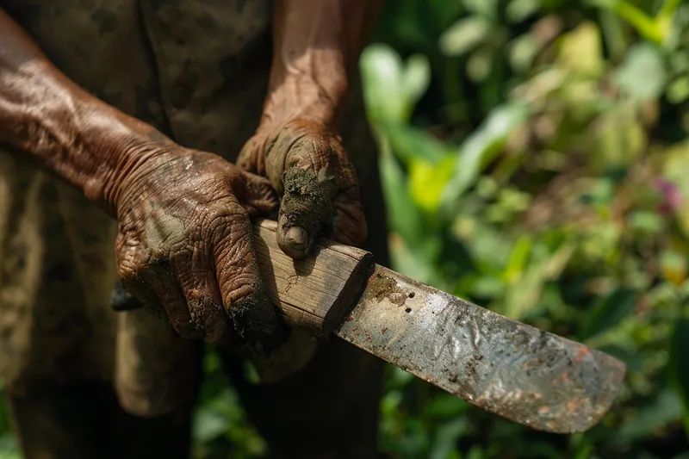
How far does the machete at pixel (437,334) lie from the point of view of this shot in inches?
Roughly 24.6 inches.
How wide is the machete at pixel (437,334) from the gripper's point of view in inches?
Roughly 1.9 inches.
